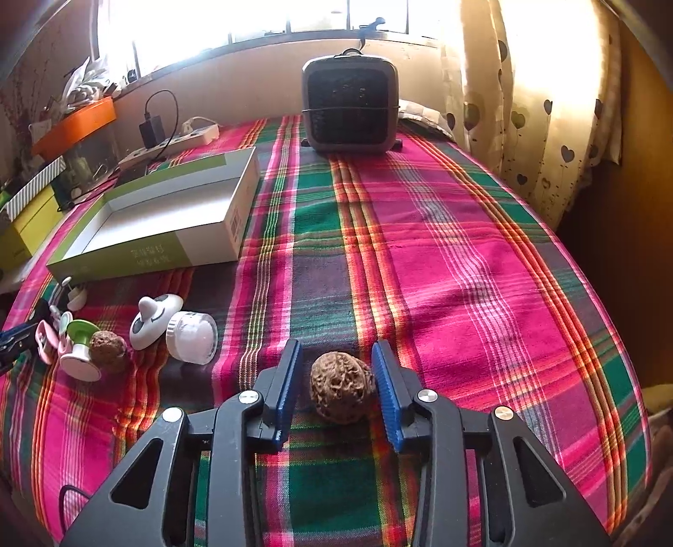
What's the depth of the spot at <160, 370> in this frame, in m? Answer: 0.119
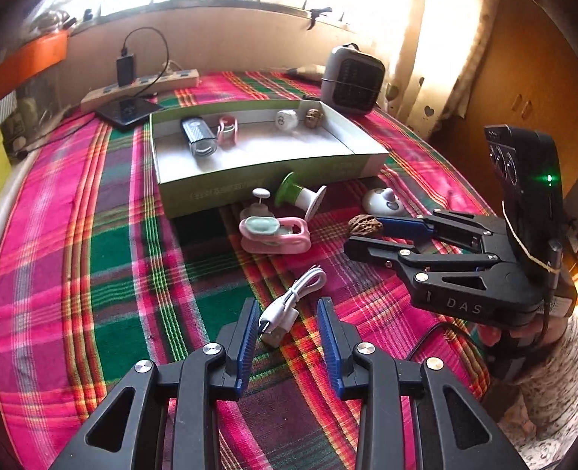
What's the depth of the spot at <457, 181> in this frame, in m? Answer: 0.352
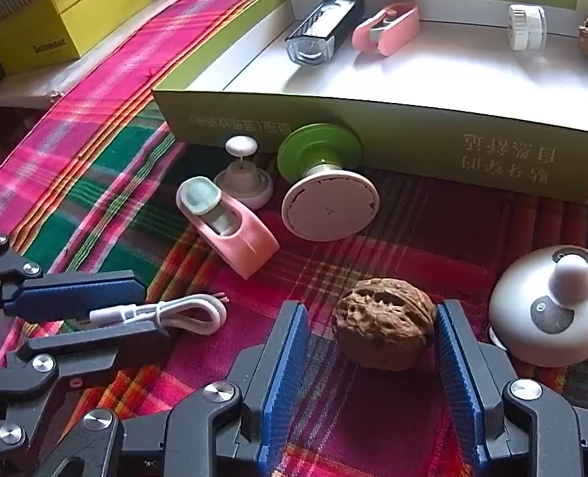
What's the depth of the spot at <524, 249> in this frame, in m? Answer: 0.128
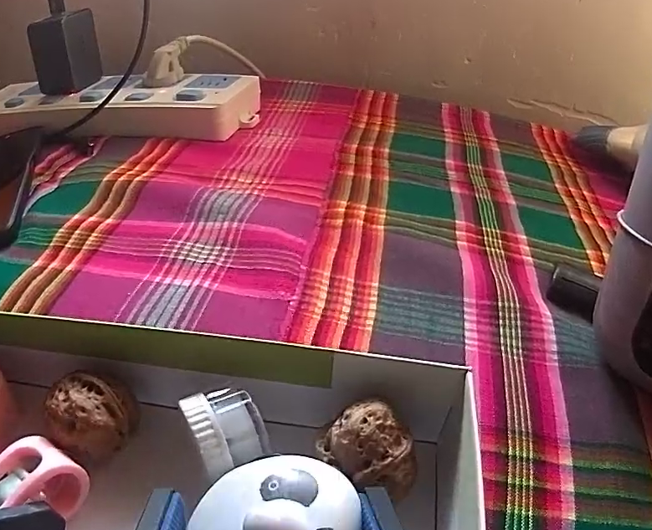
What's the depth of the spot at <437, 423> in this frame, in m? Answer: 0.141
